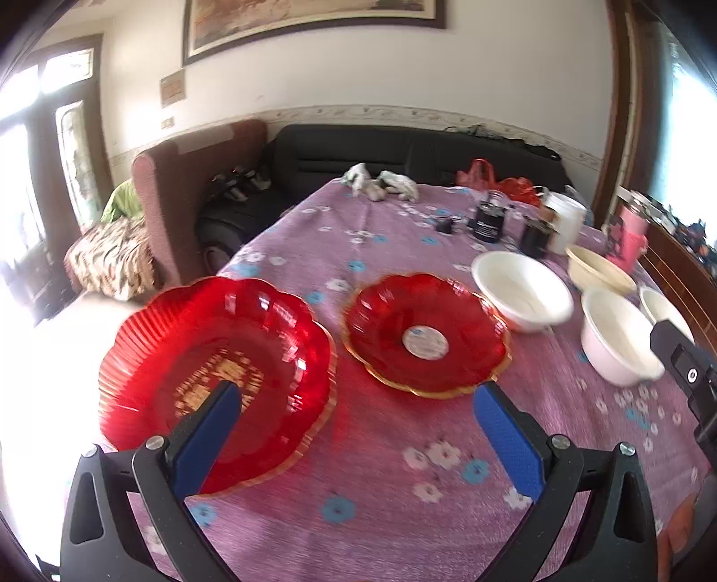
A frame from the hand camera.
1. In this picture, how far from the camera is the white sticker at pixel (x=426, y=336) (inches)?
10.8 in
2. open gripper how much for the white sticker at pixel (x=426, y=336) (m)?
0.048 m
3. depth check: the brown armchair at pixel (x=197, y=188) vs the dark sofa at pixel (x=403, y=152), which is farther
The dark sofa
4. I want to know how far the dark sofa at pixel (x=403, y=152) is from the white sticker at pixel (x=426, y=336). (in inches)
54.1 in
